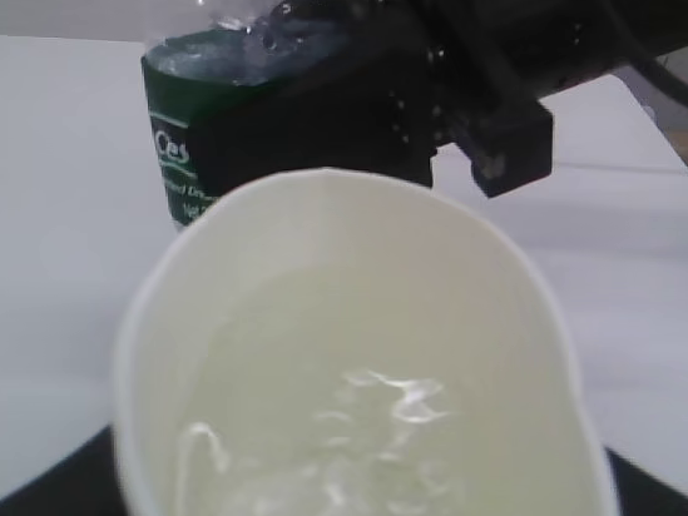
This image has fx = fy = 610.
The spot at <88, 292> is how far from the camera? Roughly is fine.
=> 27cm
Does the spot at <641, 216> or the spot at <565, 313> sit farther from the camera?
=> the spot at <641, 216>
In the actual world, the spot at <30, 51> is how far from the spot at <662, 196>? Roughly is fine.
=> 48cm
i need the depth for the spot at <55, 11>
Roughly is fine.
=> 54cm
